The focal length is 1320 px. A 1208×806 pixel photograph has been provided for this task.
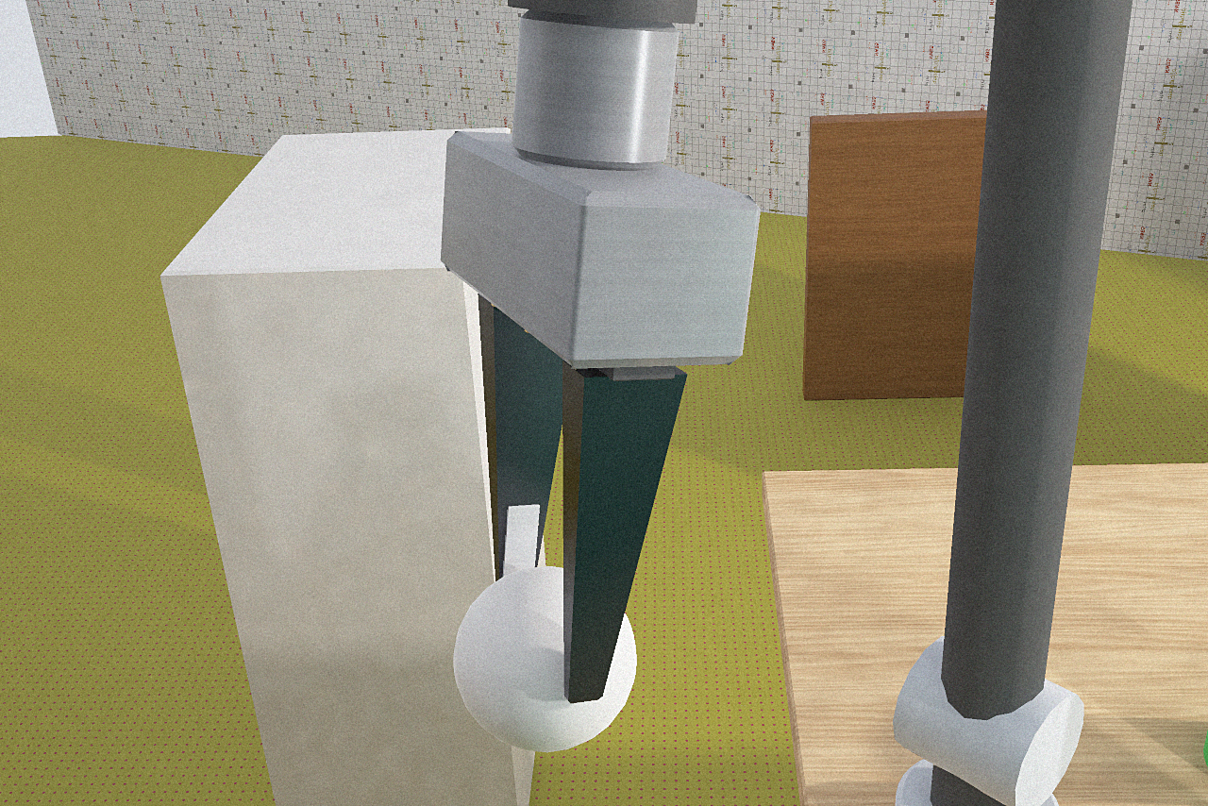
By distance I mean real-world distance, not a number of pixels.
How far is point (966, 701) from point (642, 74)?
1.632 ft

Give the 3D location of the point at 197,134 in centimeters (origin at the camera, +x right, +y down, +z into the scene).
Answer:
(-150.8, -99.7, 491.5)

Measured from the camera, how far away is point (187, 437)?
2957 millimetres

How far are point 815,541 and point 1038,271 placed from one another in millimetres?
560

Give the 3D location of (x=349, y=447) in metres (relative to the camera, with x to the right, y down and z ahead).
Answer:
(-0.294, 0.052, 1.532)

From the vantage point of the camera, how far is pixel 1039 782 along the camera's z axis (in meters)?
0.78

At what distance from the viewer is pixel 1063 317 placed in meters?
0.64

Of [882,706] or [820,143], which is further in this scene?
[820,143]

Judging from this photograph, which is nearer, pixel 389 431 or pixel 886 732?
pixel 886 732

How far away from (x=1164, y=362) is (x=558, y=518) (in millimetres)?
1494

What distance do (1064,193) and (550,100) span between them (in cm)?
30.9

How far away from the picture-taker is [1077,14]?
22.58 inches

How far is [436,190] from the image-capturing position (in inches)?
64.60

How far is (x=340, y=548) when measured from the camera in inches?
62.96

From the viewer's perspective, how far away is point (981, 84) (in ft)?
11.88

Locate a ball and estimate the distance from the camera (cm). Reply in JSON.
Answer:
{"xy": [530, 665], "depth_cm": 45.2}

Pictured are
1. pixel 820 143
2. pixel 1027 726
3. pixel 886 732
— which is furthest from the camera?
pixel 820 143

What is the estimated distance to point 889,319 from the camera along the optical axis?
9.415 feet
